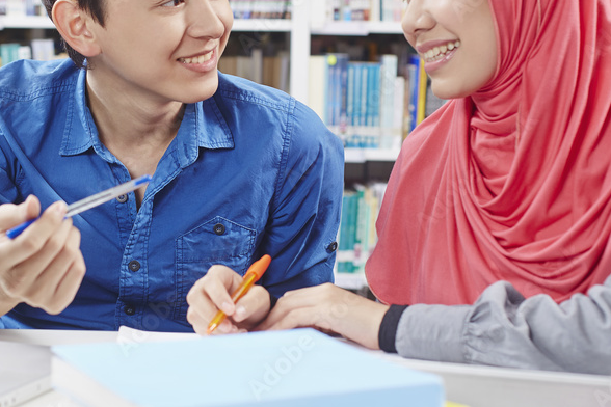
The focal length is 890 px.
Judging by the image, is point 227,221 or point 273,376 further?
point 227,221

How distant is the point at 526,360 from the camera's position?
3.09 feet

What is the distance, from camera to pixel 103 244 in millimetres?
1359

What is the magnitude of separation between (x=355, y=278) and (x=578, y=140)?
5.02 feet

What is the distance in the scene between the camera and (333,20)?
8.46 feet

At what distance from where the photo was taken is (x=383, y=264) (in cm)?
137

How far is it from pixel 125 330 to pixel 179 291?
1.21 ft

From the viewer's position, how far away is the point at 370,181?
113 inches

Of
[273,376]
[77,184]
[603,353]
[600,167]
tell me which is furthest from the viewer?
[77,184]

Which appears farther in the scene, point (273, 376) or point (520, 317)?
point (520, 317)

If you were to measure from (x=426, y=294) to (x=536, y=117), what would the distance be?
0.97 feet

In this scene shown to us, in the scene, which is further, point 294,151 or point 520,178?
point 294,151

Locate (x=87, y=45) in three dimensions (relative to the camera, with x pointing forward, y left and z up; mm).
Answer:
(1435, 357, 260)

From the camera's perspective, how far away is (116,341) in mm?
1034

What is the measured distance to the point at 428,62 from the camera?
4.18ft

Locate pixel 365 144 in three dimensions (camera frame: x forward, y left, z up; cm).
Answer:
(264, -17, 17)

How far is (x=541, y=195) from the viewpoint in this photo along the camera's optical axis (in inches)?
45.6

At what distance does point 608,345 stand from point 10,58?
215 centimetres

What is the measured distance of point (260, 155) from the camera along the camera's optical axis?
1422 millimetres

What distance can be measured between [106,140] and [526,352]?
2.59 ft

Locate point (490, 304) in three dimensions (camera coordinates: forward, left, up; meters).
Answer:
(0.96, -0.19, -0.11)

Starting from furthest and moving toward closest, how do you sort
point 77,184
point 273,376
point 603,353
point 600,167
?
point 77,184 > point 600,167 > point 603,353 > point 273,376

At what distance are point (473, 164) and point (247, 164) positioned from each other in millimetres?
353
